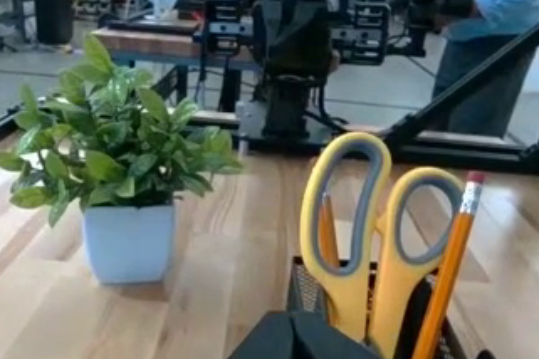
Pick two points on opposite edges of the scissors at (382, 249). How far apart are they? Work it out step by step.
Physical span ≈ 6.0 cm
Edges: (303, 211), (428, 272)
Span in pixels = √((428 − 303)² + (272 − 211)²) = 139 px
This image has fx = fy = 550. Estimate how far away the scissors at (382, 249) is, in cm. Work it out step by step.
Distance = focal length × physical span / span in pixels = 550 × 6.0 / 139 = 23.7 cm
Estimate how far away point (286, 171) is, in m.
0.671
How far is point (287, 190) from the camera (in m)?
0.615
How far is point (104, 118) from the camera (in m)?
0.343
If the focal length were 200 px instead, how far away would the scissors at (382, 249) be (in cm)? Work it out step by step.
Distance = focal length × physical span / span in pixels = 200 × 6.0 / 139 = 8.6 cm
